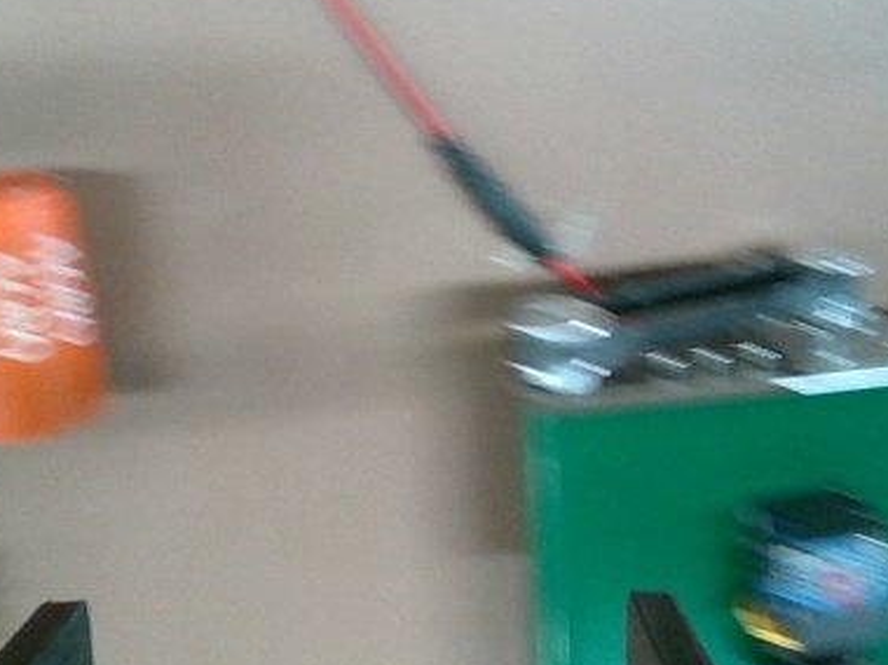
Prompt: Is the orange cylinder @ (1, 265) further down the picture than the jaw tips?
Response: no

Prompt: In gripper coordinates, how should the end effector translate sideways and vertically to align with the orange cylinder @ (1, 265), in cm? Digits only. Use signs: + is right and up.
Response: [-12, 6]

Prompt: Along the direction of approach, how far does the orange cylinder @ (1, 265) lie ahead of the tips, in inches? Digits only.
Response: 4

